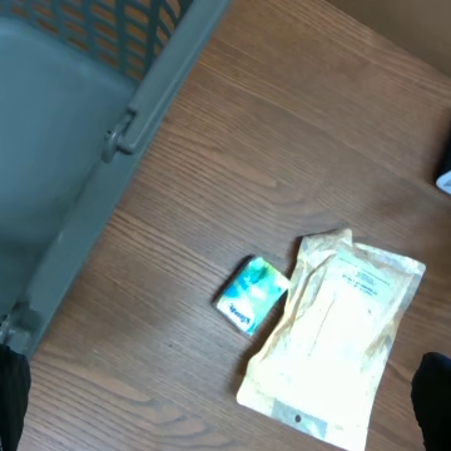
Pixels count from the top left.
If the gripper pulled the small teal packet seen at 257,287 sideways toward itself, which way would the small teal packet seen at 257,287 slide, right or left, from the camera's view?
left
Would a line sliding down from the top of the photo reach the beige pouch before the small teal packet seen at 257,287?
no
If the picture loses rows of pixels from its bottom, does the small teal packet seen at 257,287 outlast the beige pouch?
yes
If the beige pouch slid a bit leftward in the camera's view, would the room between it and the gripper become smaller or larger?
smaller
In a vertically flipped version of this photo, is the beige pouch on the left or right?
right
